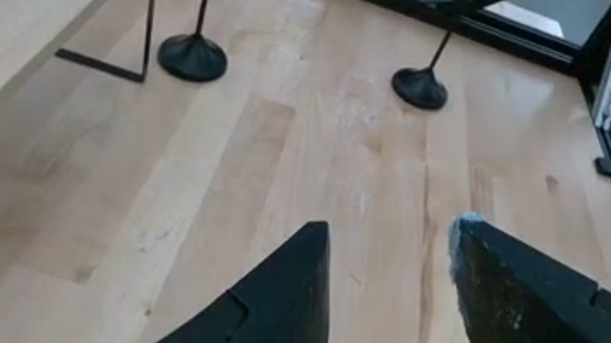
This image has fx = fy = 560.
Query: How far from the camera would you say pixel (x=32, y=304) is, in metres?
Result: ~0.362 metres
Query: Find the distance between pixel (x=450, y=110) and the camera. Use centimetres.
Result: ~64.5 centimetres
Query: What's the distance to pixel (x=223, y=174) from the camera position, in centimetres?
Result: ~48.0 centimetres
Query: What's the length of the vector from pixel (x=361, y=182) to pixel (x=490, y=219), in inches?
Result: ~5.2 inches
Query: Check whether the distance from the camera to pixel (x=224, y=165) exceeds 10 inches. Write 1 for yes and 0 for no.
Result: 1
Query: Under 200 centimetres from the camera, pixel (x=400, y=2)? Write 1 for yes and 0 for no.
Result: 1
